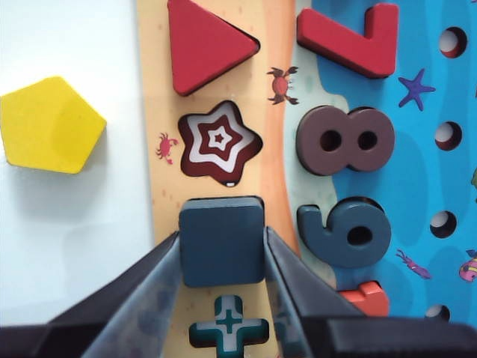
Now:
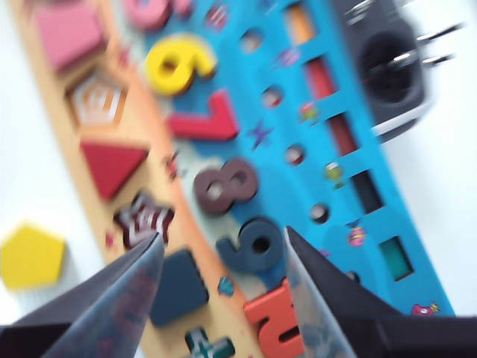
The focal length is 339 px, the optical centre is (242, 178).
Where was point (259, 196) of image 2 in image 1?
[380, 171]
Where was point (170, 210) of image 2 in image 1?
[255, 141]
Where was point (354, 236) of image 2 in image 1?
[470, 267]
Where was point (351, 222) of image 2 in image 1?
[474, 250]
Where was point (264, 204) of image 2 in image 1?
[381, 182]
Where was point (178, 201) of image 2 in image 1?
[270, 134]
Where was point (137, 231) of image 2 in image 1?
[202, 151]
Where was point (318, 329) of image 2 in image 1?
on the gripper
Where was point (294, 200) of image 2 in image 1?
[420, 194]
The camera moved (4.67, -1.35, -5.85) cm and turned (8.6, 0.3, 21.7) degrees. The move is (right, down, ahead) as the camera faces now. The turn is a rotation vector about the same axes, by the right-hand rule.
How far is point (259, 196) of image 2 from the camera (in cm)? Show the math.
Match in image 1: (380, 171)
Lens distortion: small
Without the rotation = (380, 171) rotated by (-8.6, -0.3, -21.7) degrees = (375, 171)
Shift in x = 375 - 259 = 116 px
Pixels from centre = 375 - 242 = 133 px
Depth = (focal length * move right - pixels from centre * move ahead) / shift = (339 * 4.67 - 133 * (-5.85)) / 116 = (1583.13 - (-778.05)) / 116 = 2361.18 / 116 = 20.4 cm
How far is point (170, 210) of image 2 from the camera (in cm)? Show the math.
Match in image 1: (255, 141)
Lens distortion: small
Without the rotation = (255, 141) rotated by (-8.6, -0.3, -21.7) degrees = (248, 189)
Shift in x = 248 - 170 = 78 px
Pixels from centre = 248 - 242 = 6 px
Depth = (focal length * move right - pixels from centre * move ahead) / shift = (339 * 4.67 - 6 * (-5.85)) / 78 = (1583.13 - (-35.1)) / 78 = 1618.23 / 78 = 20.7 cm
